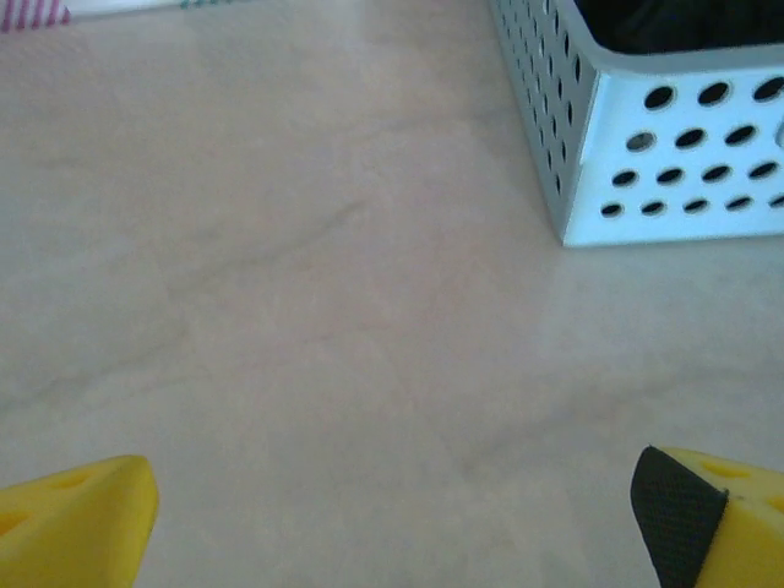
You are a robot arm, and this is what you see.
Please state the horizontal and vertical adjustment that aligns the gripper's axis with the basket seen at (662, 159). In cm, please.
right by 8.6, then up by 4.4
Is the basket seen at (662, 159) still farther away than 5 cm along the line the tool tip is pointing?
Yes
